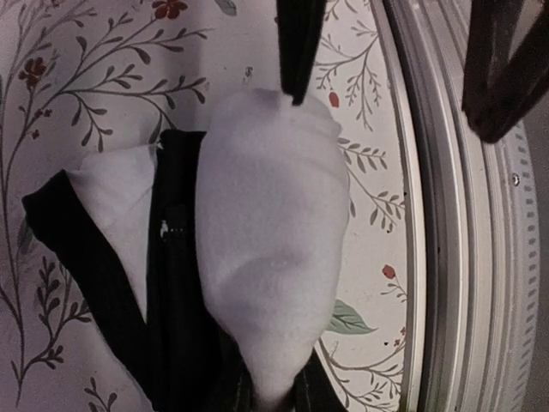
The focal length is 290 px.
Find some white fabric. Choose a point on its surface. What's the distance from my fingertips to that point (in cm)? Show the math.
Where the fingertips would meet: at (272, 349), depth ≈ 9.4 cm
White fabric: at (273, 180), depth ≈ 7.0 cm
Ahead = object depth - fingertip depth = 7.0 - 9.4 = -2.4 cm
Right of the fingertips ≈ 0.0 cm
Down from the fingertips ≈ -5.7 cm
Total distance = √(ahead² + right² + down²) = √((-2.4)² + 0.0² + (-5.7)²) = 6.2 cm
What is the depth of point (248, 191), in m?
0.07
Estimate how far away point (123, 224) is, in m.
0.10
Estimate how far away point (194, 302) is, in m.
0.10
